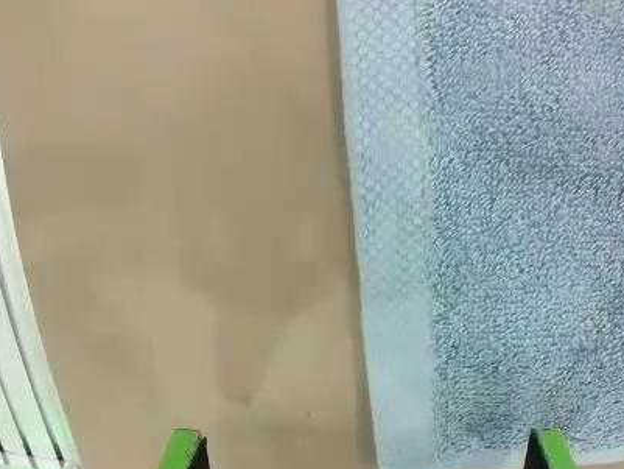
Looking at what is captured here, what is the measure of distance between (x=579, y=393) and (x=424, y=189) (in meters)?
0.073

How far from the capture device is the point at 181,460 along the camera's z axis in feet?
0.373

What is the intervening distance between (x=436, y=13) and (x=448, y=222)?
0.049m

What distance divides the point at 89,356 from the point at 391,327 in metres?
0.090

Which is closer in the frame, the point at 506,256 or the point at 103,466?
the point at 506,256

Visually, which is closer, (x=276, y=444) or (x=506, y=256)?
(x=506, y=256)

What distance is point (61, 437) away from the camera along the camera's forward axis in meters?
0.355

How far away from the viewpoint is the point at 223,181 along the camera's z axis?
0.449 feet

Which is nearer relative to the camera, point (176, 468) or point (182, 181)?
point (176, 468)

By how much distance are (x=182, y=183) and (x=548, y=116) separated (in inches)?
3.51

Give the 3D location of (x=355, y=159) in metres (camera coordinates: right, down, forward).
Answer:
(0.010, -0.018, 0.131)

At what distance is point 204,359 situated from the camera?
0.153 m

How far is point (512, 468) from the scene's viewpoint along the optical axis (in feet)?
0.497

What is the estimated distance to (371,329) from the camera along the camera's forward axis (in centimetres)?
14.4

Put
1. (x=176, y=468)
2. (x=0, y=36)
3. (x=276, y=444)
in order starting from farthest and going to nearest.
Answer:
(x=276, y=444) → (x=0, y=36) → (x=176, y=468)

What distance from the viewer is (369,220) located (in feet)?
0.443

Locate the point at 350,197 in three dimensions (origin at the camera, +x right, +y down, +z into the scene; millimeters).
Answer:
(9, -9, 134)

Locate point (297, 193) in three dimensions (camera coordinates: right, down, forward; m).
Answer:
(-0.003, -0.010, 0.135)

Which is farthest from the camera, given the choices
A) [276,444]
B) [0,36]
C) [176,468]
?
[276,444]

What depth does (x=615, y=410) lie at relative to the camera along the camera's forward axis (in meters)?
0.141

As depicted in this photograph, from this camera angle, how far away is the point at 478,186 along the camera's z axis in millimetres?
130

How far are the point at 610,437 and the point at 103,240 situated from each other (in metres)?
0.157
